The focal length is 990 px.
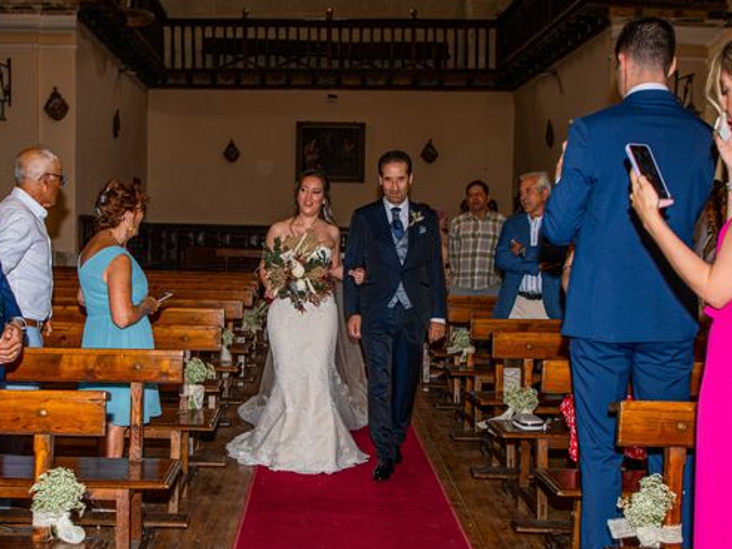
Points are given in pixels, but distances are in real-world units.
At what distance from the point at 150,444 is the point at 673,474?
4.74 m

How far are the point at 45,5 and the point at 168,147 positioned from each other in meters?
7.09

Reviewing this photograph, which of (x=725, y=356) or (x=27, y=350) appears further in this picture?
(x=27, y=350)

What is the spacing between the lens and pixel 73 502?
323cm

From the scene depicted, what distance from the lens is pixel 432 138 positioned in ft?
63.0

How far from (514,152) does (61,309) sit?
13494 millimetres

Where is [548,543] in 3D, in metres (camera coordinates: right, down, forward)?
(0.89, 1.32, 4.85)

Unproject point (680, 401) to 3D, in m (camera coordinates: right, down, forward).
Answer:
(1.10, 0.44, 3.45)

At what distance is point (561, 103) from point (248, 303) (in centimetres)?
806

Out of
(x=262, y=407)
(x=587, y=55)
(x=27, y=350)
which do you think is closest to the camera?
(x=27, y=350)

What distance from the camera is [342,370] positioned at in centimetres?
814

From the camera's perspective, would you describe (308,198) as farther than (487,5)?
No

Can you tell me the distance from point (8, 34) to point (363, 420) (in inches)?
305

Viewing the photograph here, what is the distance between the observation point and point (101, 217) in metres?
5.13

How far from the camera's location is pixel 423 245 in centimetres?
611

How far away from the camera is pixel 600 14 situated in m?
12.3

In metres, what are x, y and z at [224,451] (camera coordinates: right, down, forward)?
(-0.98, 1.23, 6.88)

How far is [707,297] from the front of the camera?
2.41 meters

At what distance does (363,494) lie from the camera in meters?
5.77

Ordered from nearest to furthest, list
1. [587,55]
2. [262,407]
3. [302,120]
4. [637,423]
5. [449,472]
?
[637,423] < [449,472] < [262,407] < [587,55] < [302,120]

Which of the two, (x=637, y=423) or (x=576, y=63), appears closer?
(x=637, y=423)

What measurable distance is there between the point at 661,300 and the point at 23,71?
429 inches

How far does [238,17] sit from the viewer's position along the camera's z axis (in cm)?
2142
